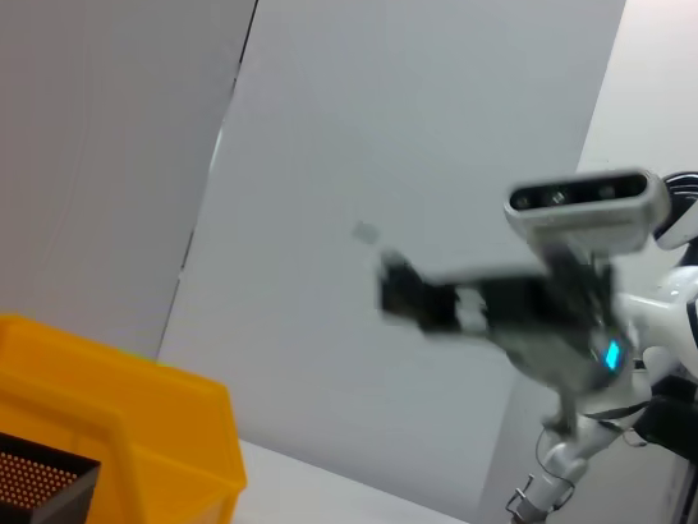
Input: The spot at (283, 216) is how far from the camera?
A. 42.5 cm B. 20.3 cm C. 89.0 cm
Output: C
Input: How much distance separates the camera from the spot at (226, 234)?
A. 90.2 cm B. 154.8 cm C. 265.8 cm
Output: A
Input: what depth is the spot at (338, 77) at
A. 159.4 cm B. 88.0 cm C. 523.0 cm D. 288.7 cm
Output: B
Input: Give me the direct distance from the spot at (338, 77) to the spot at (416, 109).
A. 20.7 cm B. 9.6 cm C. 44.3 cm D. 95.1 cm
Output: B
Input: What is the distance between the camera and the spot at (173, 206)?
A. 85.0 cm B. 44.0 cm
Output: A
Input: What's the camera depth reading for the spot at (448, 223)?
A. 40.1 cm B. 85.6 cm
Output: B
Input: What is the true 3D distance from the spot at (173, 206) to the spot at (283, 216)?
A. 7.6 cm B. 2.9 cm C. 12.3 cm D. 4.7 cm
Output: C
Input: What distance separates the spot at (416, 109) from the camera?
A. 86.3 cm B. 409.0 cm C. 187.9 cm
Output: A
